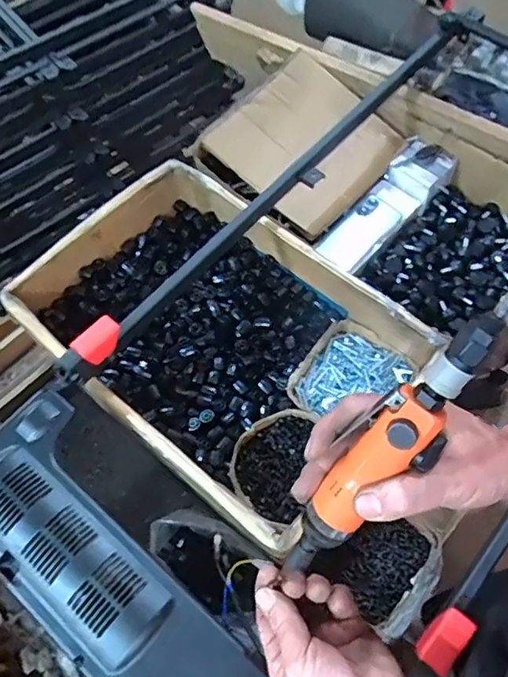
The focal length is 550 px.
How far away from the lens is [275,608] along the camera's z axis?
1.444 ft

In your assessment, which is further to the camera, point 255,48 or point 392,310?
point 255,48

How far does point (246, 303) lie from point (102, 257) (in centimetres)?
23.8

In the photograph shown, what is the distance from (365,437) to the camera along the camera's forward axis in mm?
370

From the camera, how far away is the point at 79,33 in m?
1.85

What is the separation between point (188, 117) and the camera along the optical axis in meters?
2.05

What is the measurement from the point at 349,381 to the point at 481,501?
0.44 metres

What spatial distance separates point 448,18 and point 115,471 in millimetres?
953

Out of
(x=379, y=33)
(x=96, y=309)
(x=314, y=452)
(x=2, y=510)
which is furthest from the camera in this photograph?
(x=379, y=33)

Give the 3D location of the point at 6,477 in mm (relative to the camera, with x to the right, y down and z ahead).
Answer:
(-261, 147, 582)

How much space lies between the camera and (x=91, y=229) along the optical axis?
83.3 cm

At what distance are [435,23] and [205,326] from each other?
70.7 centimetres

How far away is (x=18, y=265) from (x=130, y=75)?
79.8 cm

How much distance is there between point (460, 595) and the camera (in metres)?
0.53

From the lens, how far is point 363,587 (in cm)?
70.3

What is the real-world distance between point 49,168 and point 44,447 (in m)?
1.14

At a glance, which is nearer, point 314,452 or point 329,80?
point 314,452

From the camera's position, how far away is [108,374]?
81.9cm

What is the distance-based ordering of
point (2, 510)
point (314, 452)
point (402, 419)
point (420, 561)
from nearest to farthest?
point (402, 419) → point (314, 452) → point (2, 510) → point (420, 561)

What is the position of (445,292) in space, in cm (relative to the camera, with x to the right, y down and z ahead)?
(30.4, -7.4, 87.3)

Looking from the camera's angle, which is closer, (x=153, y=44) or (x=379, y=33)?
(x=379, y=33)

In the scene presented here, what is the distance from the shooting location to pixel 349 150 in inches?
37.39

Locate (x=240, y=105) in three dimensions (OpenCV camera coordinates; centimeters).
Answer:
(-2.4, -42.4, 101.6)
